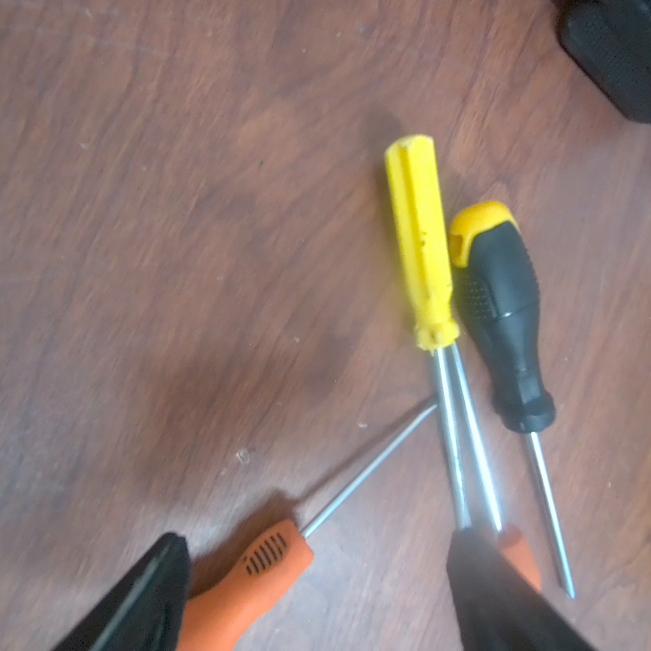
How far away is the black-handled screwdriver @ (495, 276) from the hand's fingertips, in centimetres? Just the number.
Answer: 9.8
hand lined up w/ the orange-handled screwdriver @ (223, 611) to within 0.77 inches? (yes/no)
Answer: No
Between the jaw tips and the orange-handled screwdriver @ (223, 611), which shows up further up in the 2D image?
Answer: The jaw tips
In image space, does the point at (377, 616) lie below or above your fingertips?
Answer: Below
